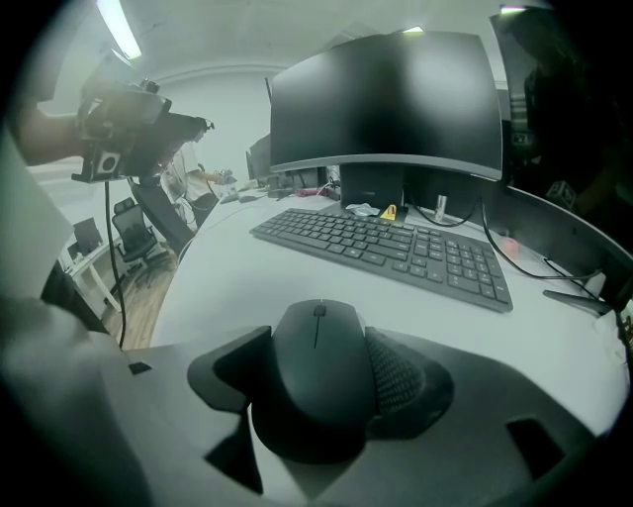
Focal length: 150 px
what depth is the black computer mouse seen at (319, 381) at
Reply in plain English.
Approximately 69 millimeters.

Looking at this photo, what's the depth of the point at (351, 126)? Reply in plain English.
Close to 248 millimeters.

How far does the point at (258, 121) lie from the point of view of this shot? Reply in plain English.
It's roughly 2038 millimeters from the lens.

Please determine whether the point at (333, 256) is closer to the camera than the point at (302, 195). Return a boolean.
True

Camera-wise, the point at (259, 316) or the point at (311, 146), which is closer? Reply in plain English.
The point at (259, 316) is in front.

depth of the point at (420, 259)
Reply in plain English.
I'd say 157 millimeters.

